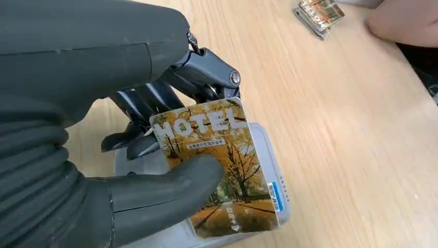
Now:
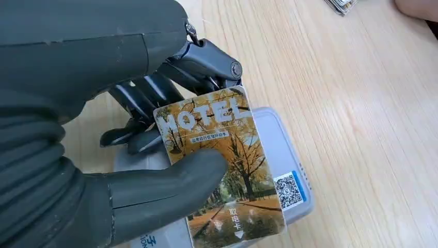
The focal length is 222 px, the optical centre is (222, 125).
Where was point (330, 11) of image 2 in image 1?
[311, 36]
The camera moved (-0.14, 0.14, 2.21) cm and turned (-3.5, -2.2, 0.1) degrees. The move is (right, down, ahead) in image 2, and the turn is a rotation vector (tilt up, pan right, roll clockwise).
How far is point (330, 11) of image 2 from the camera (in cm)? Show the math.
Same point in image 1: (311, 36)
Lens distortion: small
Corrected for the turn = (311, 36) rotated by (3.5, 2.2, -0.1) degrees = (323, 18)
Parallax in x = 323 - 330 = -7 px, too small to triangulate
Depth ≈ 34.9 cm
